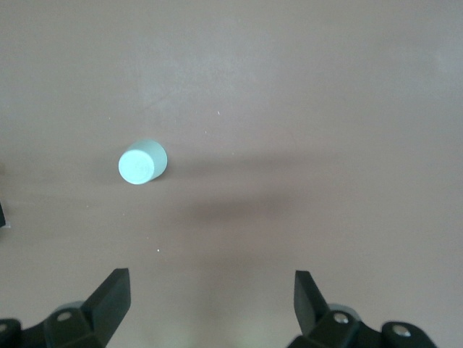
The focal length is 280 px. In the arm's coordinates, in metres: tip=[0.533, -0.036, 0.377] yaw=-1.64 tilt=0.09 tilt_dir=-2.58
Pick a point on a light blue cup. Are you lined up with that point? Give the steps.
Light blue cup: at (143, 162)
Where the gripper would land: (214, 169)
Gap right in the image: about -0.112 m
Gap up in the image: about 0.026 m
Image right, in the arm's axes = (cos(yaw), sin(yaw)) = (cos(-1.64), sin(-1.64)) = (-0.069, -0.998)
Image up, in the arm's axes = (-sin(yaw), cos(yaw)) = (0.998, -0.069)
Move = gap right * image right + gap up * image up = -0.112 * (-0.069, -0.998) + 0.026 * (0.998, -0.069) = (0.034, 0.110) m
Target = tip + move = (0.533, -0.036) + (0.034, 0.110) = (0.567, 0.074) m
Length of the move = sqrt(0.034^2 + 0.110^2) = 0.115 m
Lined up (within 0.02 m)? 0.115 >= 0.02, so no
